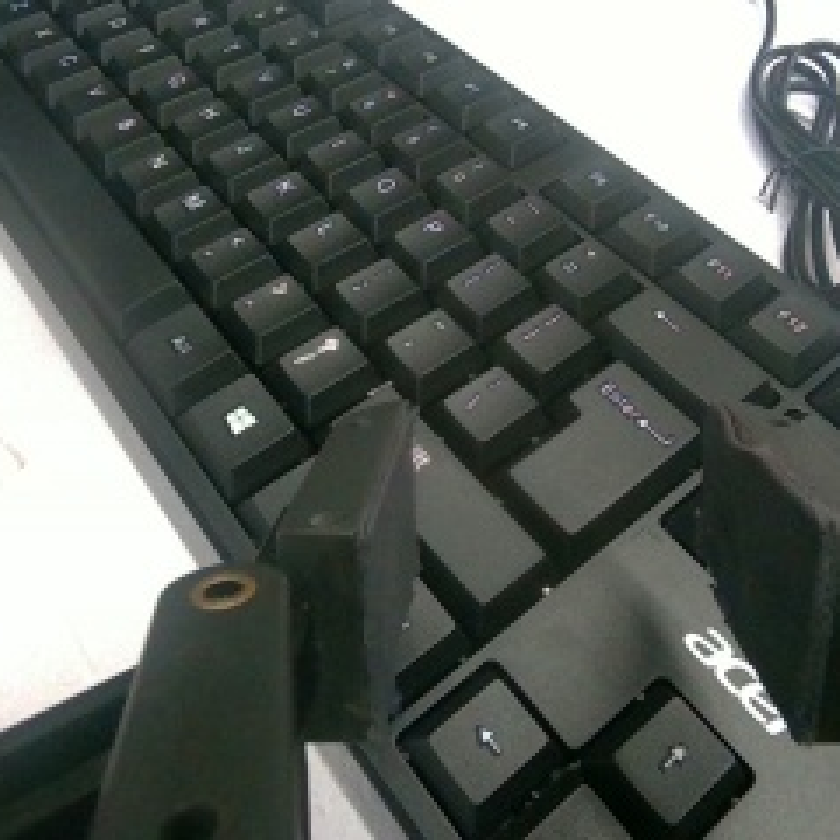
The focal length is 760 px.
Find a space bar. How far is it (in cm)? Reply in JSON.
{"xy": [124, 278], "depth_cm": 16.4}
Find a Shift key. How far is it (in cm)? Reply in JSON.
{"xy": [614, 463], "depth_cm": 13.6}
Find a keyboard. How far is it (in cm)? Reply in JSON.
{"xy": [320, 229], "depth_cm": 16.9}
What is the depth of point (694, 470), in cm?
14.0
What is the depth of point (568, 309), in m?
0.160
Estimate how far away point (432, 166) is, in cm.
18.2
